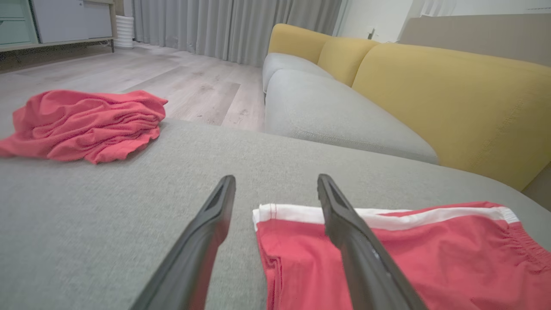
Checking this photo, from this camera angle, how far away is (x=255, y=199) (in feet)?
0.825

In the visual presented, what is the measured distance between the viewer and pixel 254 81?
8.253ft

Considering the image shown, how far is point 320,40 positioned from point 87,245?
2.855 m

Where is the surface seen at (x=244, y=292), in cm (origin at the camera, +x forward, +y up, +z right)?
(16.7, -10.4, -2.5)

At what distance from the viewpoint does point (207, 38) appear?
320.3cm

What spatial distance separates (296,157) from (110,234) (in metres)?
0.267

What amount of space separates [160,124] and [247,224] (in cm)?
28.1

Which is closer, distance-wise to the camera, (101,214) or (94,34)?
(101,214)

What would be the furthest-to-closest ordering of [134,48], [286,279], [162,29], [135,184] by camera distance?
[162,29]
[134,48]
[135,184]
[286,279]

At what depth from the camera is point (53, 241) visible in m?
0.167

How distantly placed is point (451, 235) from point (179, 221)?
295mm

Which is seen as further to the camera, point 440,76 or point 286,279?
point 440,76

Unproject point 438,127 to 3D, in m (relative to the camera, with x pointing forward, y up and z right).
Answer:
(0.771, 0.139, 0.612)

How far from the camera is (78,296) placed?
0.464 feet

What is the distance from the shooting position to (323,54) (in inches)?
95.17

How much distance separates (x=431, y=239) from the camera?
0.228 meters

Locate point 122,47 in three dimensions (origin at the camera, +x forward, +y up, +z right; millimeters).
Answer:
(2565, 1482, -1936)

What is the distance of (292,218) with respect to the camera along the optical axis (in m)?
0.208

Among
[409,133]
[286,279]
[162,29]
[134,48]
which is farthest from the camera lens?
[162,29]

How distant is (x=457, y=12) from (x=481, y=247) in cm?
196.9

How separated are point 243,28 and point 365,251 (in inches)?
148.39

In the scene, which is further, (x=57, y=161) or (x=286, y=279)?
(x=57, y=161)

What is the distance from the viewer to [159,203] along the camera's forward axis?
0.219 m
